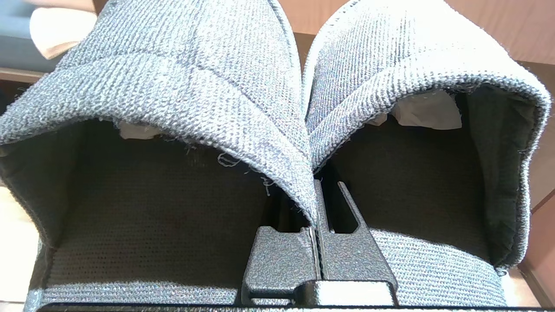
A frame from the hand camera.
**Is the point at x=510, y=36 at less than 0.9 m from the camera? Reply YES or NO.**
YES

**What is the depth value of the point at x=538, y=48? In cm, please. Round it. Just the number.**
55

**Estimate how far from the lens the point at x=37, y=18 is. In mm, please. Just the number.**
640

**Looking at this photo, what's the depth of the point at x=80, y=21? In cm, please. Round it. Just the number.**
66

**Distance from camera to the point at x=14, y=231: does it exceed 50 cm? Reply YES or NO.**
YES

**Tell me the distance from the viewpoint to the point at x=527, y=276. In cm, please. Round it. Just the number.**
84

